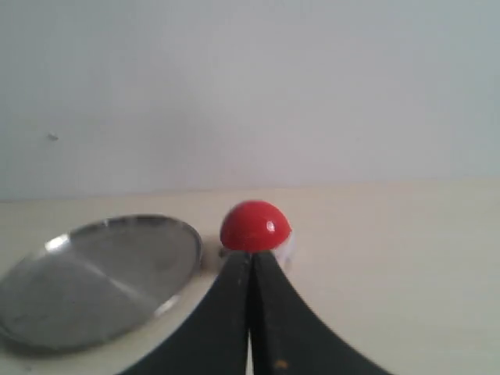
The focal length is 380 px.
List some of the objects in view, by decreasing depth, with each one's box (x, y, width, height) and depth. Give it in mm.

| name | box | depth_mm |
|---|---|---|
| gray metal plate | [0, 215, 202, 135] | 500 |
| red ball | [220, 200, 71, 53] | 468 |

